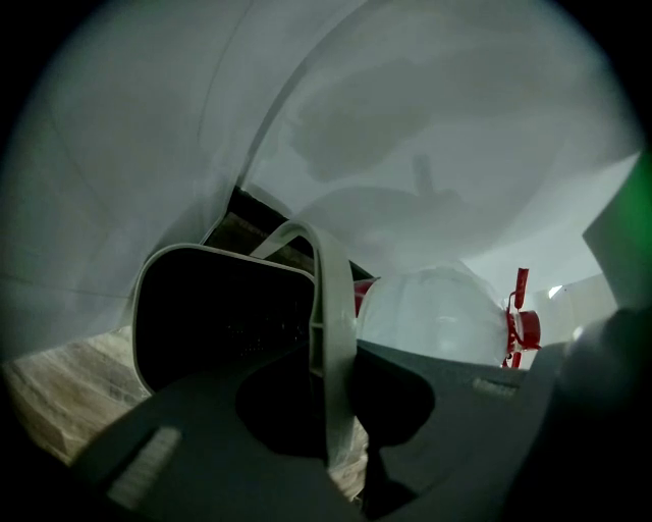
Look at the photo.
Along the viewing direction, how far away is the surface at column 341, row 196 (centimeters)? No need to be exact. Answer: It's about 26 centimeters away.
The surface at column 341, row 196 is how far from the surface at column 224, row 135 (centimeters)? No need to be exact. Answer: They're about 20 centimeters apart.
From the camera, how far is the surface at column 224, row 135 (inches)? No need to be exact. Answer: Roughly 4 inches from the viewpoint.
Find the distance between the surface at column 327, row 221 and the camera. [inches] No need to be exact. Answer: It's roughly 13 inches from the lens.
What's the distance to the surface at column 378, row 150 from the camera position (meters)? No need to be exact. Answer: Depth: 0.18 meters.
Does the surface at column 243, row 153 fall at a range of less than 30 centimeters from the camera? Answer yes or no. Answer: Yes.
